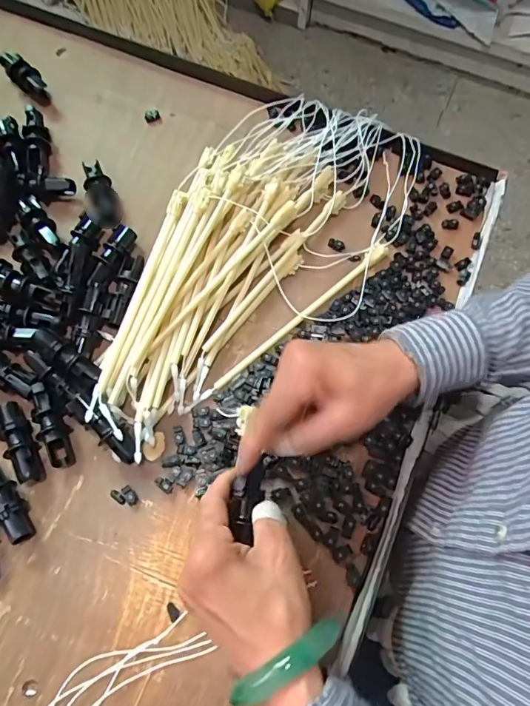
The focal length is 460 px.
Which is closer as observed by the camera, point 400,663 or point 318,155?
point 400,663

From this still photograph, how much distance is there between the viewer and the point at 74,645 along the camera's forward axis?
0.326 metres

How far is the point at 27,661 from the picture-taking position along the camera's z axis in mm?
323

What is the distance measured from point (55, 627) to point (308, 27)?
162.0 cm

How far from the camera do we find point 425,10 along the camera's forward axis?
4.085 feet

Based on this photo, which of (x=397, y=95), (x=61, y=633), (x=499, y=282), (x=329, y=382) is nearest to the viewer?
(x=329, y=382)

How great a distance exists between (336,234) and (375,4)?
3.985 feet

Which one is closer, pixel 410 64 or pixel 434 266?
pixel 434 266

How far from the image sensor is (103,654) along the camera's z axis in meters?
0.324

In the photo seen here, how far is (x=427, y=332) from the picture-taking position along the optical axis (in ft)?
0.997

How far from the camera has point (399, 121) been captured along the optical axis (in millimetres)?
1330

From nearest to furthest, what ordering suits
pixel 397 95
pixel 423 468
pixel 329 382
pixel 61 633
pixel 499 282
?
pixel 329 382, pixel 61 633, pixel 423 468, pixel 499 282, pixel 397 95

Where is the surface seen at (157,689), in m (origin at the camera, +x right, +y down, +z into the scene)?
(-0.074, 0.232, 0.319)

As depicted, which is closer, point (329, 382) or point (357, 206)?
point (329, 382)

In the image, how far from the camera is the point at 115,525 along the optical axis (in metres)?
0.354

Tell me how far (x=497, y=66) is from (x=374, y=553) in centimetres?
143.3

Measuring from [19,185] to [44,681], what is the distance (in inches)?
15.92

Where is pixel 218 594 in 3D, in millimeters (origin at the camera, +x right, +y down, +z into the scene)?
(-26, 135, 258)

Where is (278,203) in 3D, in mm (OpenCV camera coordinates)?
(12, -135, 419)

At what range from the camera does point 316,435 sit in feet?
0.944

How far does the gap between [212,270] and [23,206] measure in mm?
188

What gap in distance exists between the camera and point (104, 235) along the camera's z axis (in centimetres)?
43.5

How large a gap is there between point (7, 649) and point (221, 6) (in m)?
1.432
